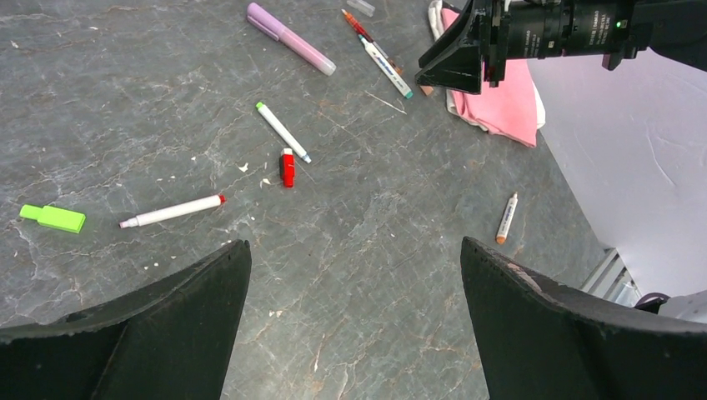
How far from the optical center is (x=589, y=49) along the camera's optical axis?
348mm

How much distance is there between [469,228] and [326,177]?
0.739 feet

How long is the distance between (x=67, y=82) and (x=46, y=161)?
0.237ft

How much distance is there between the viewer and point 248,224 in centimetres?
33.8

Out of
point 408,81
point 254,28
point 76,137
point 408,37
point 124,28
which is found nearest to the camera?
point 76,137

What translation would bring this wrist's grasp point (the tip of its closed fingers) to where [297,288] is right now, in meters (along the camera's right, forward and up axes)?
(-0.057, 0.194, -0.065)

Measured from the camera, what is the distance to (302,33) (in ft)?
1.493

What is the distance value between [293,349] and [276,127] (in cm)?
22.1

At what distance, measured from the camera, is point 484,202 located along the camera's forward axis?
54.1 centimetres

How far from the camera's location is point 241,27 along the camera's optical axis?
1.337 feet

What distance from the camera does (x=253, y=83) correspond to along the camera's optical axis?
1.288 feet

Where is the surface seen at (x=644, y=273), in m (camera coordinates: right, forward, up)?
(0.558, 0.698, -0.142)

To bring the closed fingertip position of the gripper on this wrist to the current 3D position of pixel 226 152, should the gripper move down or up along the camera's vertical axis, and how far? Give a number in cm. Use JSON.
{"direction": "up", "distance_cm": 6.6}

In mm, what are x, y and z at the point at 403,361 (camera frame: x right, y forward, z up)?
(46, 379, -169)

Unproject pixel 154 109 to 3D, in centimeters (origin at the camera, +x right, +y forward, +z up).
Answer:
(-18.7, 32.7, 8.4)

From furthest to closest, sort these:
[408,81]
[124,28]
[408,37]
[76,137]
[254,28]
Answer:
[408,37] > [408,81] > [254,28] > [124,28] > [76,137]

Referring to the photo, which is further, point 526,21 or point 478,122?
point 478,122

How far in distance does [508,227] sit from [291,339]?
0.380 metres

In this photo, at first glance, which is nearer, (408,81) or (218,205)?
(218,205)

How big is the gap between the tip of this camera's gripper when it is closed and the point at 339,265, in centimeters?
23.2

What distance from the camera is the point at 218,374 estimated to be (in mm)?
112

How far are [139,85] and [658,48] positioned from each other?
0.462 metres

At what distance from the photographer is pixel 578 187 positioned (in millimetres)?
709

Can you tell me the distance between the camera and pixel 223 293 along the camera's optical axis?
117 mm

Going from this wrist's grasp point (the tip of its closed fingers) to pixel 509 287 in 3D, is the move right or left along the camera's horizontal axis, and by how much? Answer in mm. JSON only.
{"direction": "right", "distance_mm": 43}

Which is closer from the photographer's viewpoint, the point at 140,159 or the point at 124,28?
the point at 140,159

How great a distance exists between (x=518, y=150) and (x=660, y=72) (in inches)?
9.84
